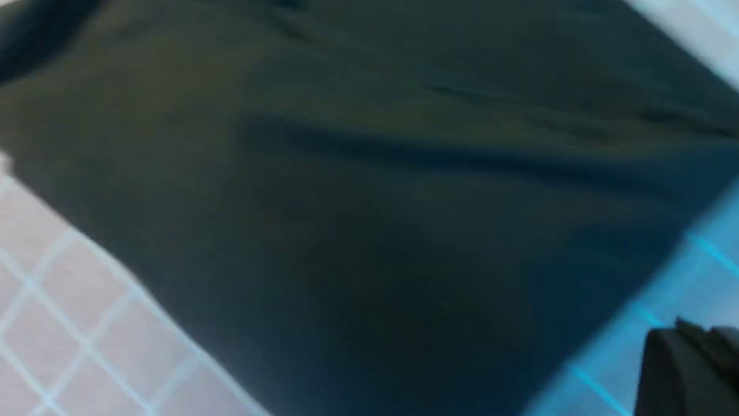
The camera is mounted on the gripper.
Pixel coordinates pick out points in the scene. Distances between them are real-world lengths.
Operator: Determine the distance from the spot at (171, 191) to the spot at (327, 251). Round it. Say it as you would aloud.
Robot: nine centimetres
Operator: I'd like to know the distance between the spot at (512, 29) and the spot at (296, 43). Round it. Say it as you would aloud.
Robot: eleven centimetres
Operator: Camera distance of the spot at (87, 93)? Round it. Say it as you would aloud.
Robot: thirty-nine centimetres
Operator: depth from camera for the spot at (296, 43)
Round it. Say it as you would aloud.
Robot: thirty-six centimetres
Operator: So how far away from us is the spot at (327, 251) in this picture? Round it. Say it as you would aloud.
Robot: thirty-three centimetres
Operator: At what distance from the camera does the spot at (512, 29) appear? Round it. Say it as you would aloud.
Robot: thirty-three centimetres
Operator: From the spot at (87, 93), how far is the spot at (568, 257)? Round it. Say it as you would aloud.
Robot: twenty-six centimetres
